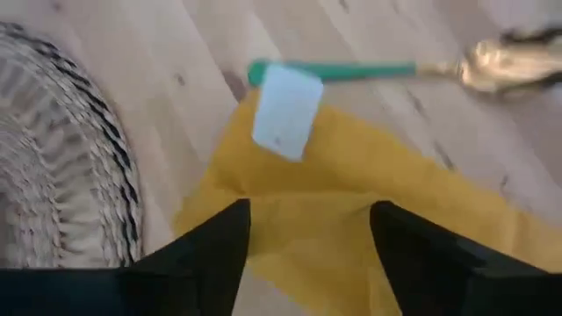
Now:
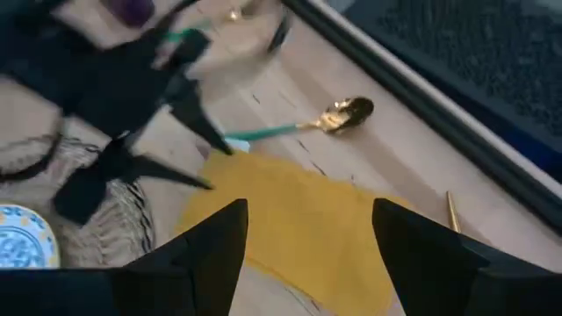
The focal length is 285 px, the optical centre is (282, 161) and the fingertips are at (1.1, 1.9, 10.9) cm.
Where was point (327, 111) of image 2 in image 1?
[478, 50]
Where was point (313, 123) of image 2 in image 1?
[447, 67]
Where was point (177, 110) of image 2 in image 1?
out of view
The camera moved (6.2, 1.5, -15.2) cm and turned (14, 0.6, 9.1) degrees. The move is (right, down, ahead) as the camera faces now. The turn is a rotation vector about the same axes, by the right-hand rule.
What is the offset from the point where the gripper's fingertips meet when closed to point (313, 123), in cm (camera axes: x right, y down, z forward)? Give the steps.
Same point in image 1: (447, 67)
Lens distortion: small
Without the rotation = (447, 67) rotated by (-14, -0.6, -9.1) degrees = (423, 117)
Shift in x = 423 - 313 = 110 px
Pixels from centre = 423 - 282 = 141 px
Depth = (focal length · move right - pixels from centre · move ahead) / shift = (285 · 6.2 - 141 · (-15.2)) / 110 = (1767 - (-2143.2)) / 110 = 3910.2 / 110 = 35.5 cm
Right of the camera = (x - centre x) · depth / focal length = (313 - 282) · 35.5 / 285 = 3.9 cm
Down from the camera = (y - centre y) · depth / focal length = (123 - 161) · 35.5 / 285 = -4.7 cm
From the fingertips = (right, down, depth) - fingertips = (3.9, -4.7, 35.5) - (1.1, 1.9, 10.9) = (2.8, -6.6, 24.6) cm
Would closing now pinch that exact spot? no
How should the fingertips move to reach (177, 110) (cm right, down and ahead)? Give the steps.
Same point in image 1: out of view, so can't triangulate
Depth by eye ≈ 25.8 cm
Right of the camera = (x - centre x) · depth / focal length = (177 - 282) · 25.8 / 285 = -9.5 cm
Down from the camera = (y - centre y) · depth / focal length = (110 - 161) · 25.8 / 285 = -4.6 cm
From the fingertips = (right, down, depth) - fingertips = (-9.5, -4.6, 25.8) - (1.1, 1.9, 10.9) = (-10.6, -6.5, 14.9) cm
Would closing now pinch that exact spot? no
